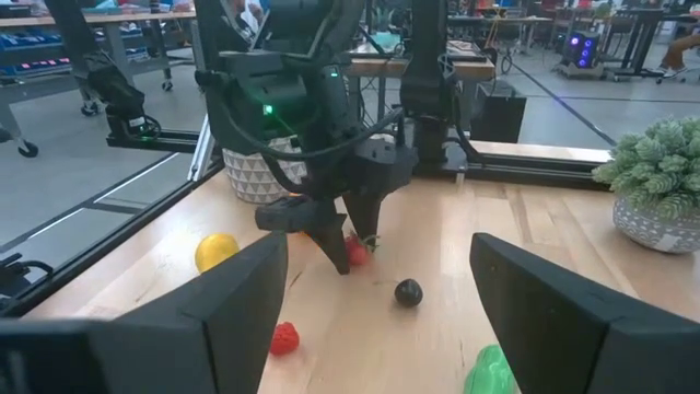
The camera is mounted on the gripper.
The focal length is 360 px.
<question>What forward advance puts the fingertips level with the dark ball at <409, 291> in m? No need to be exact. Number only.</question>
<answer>0.18</answer>
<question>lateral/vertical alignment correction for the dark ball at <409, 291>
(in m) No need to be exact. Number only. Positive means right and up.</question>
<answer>+0.05, -0.14</answer>
